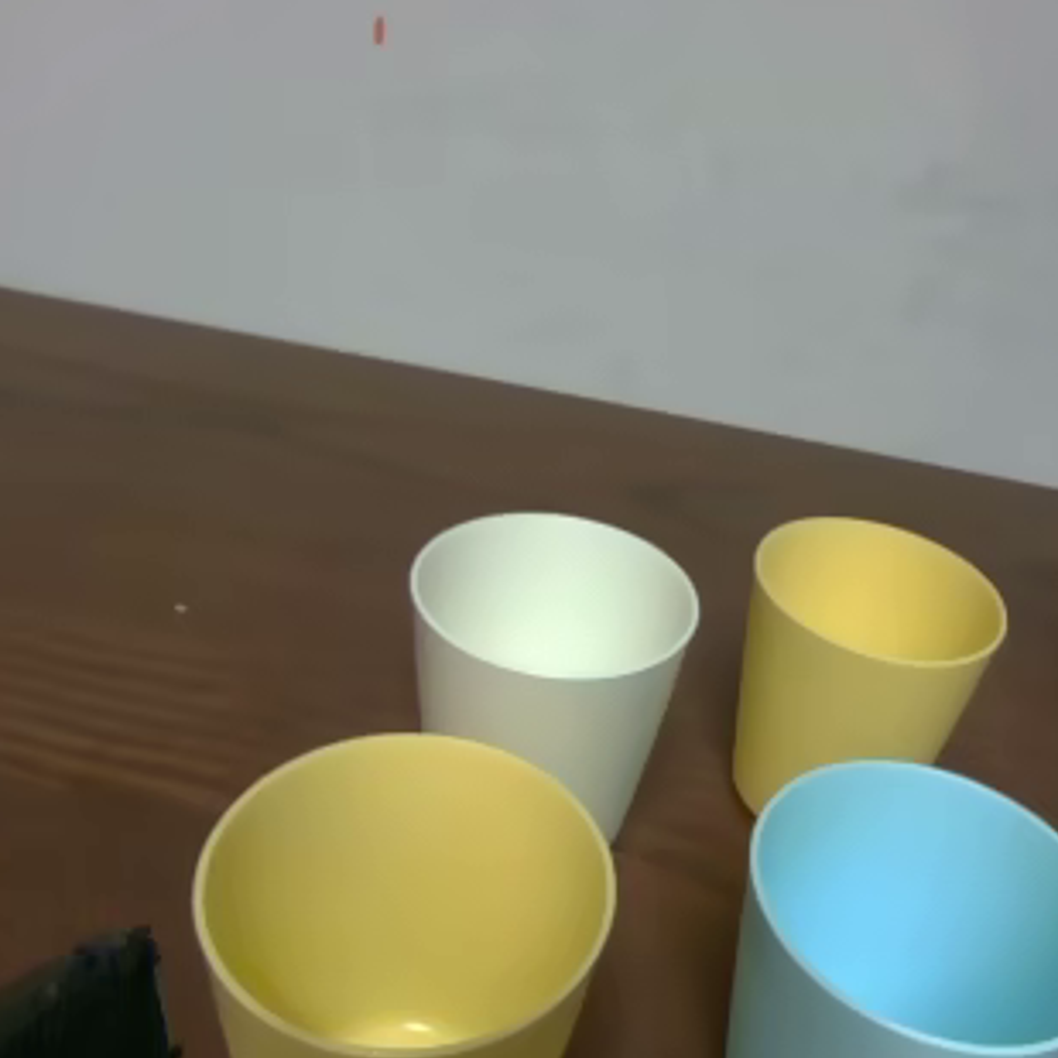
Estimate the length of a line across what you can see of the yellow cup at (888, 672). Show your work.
Physical size: about 6.6 cm
Endpoints: (744, 658), (975, 682)
Apparent size = sqrt((975 - 744)^2 + (682 - 658)^2) = 232 px
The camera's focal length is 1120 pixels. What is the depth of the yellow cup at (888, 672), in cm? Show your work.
Depth = focal length * physical size / apparent size = 1120 * 6.6 / 232 = 31.9 cm
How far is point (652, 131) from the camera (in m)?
0.52
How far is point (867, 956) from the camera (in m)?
0.28
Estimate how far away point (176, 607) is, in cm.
39.8
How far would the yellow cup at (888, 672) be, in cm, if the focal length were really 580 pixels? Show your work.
Depth = focal length * physical size / apparent size = 580 * 6.6 / 232 = 16.5 cm
